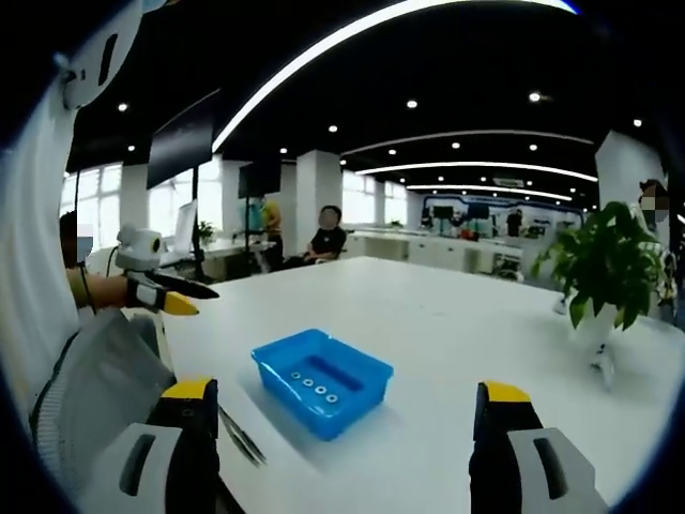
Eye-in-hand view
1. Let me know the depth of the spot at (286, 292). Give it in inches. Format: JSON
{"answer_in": 28.3}
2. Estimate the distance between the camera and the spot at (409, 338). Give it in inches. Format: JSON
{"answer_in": 17.2}
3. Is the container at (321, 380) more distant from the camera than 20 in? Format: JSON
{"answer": false}
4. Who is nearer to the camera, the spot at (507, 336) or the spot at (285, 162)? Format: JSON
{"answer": "spot at (507, 336)"}
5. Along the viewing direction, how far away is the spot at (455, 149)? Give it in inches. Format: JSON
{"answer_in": 148.4}
